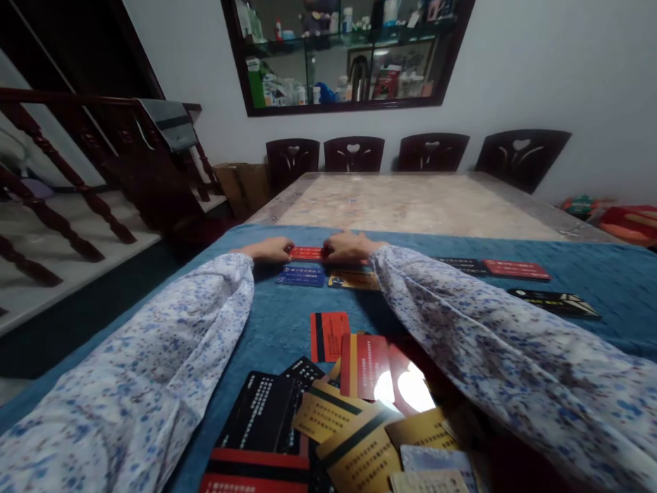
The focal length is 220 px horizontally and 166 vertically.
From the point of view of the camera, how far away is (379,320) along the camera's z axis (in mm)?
323

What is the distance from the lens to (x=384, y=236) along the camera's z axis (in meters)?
0.559

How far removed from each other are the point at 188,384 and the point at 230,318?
0.086 m

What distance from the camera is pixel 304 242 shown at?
0.535m

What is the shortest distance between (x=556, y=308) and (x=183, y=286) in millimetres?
514

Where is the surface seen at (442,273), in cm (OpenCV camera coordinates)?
(12.3, 4.0, 25.5)

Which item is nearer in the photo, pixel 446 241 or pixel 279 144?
pixel 446 241

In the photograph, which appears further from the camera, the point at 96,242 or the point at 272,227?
the point at 96,242

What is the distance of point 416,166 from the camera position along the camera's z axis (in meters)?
1.666

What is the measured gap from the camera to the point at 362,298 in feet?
1.190

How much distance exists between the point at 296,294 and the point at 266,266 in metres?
0.101

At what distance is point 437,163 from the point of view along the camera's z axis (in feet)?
5.314

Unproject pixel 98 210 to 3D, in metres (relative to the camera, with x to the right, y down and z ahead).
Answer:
(-1.127, -0.237, 0.984)

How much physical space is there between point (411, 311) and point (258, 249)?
24.8 cm

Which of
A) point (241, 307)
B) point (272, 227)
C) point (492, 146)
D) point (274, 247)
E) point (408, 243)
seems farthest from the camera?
point (492, 146)

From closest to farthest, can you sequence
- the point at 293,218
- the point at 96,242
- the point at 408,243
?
the point at 408,243 < the point at 293,218 < the point at 96,242

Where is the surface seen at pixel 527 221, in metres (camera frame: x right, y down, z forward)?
(0.544, -0.091, 0.669)

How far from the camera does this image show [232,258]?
0.295 m

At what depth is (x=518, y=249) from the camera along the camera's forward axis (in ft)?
1.711

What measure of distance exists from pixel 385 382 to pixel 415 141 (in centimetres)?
184.7

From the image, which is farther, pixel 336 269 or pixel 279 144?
pixel 279 144

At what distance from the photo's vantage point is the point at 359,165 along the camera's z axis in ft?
5.321

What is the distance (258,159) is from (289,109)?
1.661ft
